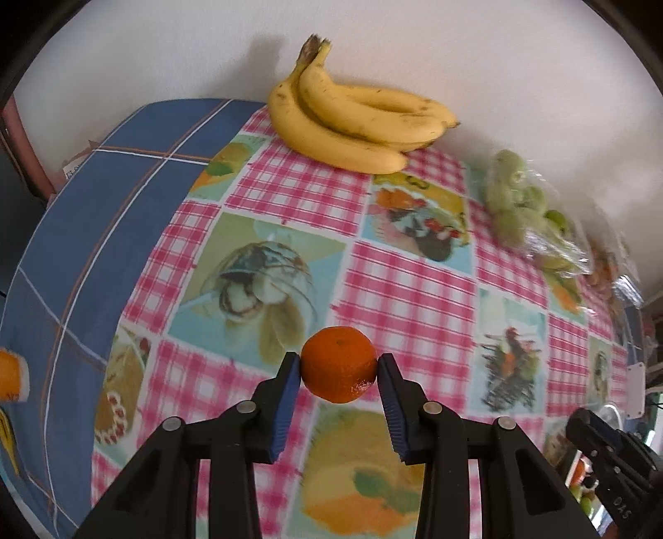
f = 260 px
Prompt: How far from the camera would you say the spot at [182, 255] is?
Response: Around 18.6cm.

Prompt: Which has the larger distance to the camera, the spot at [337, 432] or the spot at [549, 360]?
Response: The spot at [549, 360] is farther.

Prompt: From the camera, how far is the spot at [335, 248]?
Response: The camera is 20.9cm from the spot at [335, 248].

